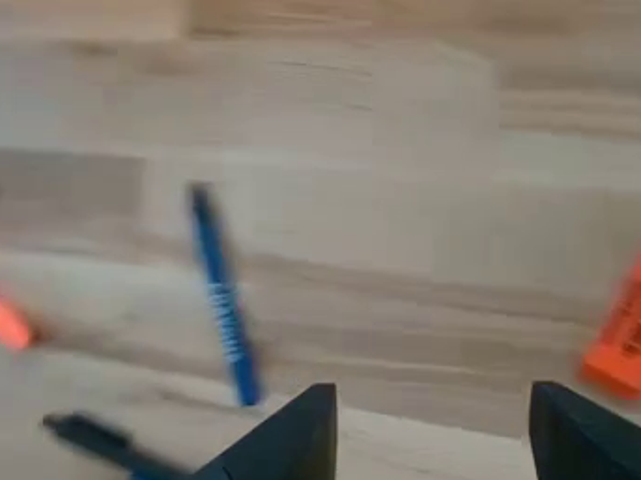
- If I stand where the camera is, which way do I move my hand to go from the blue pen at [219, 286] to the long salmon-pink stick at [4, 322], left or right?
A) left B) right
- A)
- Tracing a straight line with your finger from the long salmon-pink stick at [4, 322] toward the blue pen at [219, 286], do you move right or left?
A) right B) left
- A)
